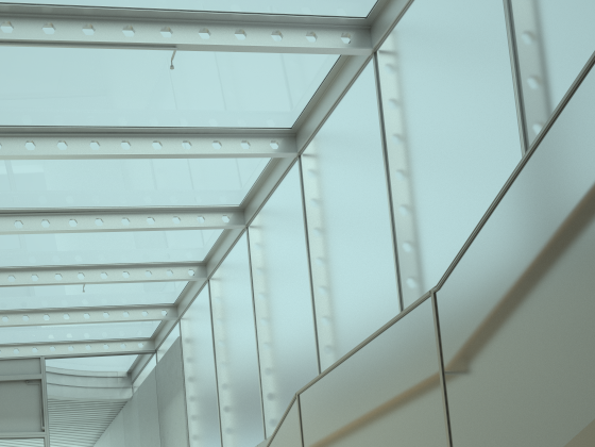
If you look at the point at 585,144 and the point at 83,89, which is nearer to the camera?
the point at 585,144

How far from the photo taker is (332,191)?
890 cm

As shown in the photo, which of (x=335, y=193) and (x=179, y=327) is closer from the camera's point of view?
(x=335, y=193)

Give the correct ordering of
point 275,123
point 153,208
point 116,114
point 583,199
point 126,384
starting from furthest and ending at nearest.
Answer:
point 126,384, point 153,208, point 275,123, point 116,114, point 583,199

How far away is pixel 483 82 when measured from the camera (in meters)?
6.69

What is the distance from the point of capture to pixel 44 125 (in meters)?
8.75

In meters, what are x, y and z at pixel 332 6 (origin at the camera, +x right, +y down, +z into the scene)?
(0.24, -1.59, 8.04)

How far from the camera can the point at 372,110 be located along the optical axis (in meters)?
8.25

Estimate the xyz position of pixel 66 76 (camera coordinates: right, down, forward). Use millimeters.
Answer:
(-1926, -1175, 8131)

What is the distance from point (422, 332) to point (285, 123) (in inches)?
234

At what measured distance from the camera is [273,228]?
1033 centimetres

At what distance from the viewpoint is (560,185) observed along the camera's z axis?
314 centimetres

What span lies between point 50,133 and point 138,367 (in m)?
7.17

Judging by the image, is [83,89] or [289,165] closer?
[83,89]

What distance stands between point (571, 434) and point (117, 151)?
6795 millimetres

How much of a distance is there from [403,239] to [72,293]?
6761mm

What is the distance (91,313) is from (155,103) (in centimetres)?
563

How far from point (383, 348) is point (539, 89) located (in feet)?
8.29

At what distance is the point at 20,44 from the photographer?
720 cm

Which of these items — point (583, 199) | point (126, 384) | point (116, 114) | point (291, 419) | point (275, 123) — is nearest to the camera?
point (583, 199)

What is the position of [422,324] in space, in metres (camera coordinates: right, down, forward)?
(0.52, 0.41, 3.86)

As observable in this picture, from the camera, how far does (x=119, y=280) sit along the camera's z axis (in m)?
12.2

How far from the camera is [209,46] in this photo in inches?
306
